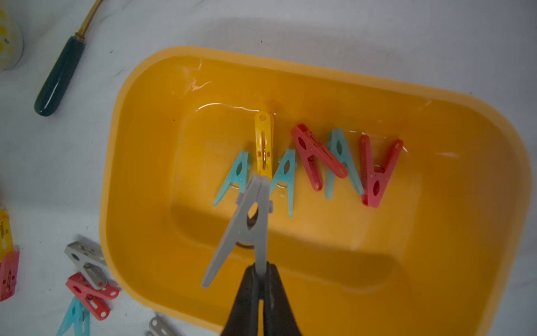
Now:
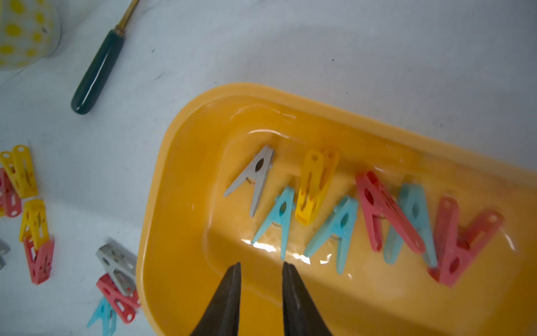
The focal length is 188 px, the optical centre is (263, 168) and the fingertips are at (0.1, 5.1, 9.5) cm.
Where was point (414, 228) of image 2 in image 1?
[340, 162]
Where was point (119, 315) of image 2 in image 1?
[92, 313]
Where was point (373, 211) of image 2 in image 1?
[307, 154]
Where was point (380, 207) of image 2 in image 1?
[311, 149]
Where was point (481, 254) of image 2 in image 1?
[393, 173]
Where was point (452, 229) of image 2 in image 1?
[369, 157]
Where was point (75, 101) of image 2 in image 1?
[38, 104]
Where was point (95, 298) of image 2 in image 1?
[66, 304]
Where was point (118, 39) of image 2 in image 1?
[78, 45]
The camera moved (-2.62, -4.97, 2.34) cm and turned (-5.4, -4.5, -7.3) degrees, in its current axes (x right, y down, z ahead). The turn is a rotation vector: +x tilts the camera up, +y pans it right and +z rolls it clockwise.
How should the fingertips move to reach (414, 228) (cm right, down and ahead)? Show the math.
Same point in image 1: (340, 162)
Lens distortion: small
With the camera's turn undone = (340, 162) rotated by (5.4, 4.5, 7.3) degrees = (360, 155)
Shift in y = 155 - 228 = -73 px
Pixels from centre = 155 - 168 = -13 px
Depth = (focal length · move down - pixels from centre · move ahead) / shift = (188 · (-4.97) - (-13) · 2.34) / (-73) = (-934.36 - (-30.42)) / (-73) = -903.94 / (-73) = 12.4 cm
Right of the camera ≈ 10.0 cm
Down from the camera ≈ 3.7 cm
From the fingertips = (right, down, depth) - fingertips = (10.0, 3.7, 12.4) - (0.1, 5.1, 9.5) = (9.9, -1.4, 2.9) cm
Would closing now pinch that exact spot? no
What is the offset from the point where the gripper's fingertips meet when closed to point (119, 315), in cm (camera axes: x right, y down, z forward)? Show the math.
Same point in image 1: (92, 313)
Lens distortion: small
With the camera's turn undone = (92, 313) rotated by (5.4, 4.5, 7.3) degrees = (112, 260)
Shift in y = 260 - 315 = -55 px
Pixels from centre = 260 - 168 = 92 px
Depth = (focal length · move down - pixels from centre · move ahead) / shift = (188 · (-4.97) - 92 · 2.34) / (-55) = (-934.36 - 215.28) / (-55) = -1149.64 / (-55) = 20.9 cm
Right of the camera ≈ -16.0 cm
Down from the camera ≈ 15.3 cm
From the fingertips = (right, down, depth) - fingertips = (-16.0, 15.3, 20.9) - (0.1, 5.1, 9.5) = (-16.1, 10.2, 11.4) cm
Would closing now pinch that exact spot? no
